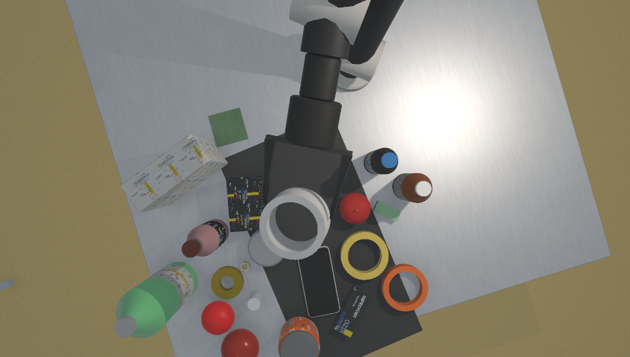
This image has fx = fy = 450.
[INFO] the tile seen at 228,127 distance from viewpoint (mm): 1010
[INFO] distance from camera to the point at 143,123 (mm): 1007
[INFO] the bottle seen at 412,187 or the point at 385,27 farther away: bottle seen at 412,187
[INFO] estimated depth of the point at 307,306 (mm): 1013
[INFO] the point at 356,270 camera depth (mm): 1011
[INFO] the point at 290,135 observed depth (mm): 614
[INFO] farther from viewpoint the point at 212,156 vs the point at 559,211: point at 559,211
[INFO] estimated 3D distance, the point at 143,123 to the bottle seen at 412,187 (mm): 606
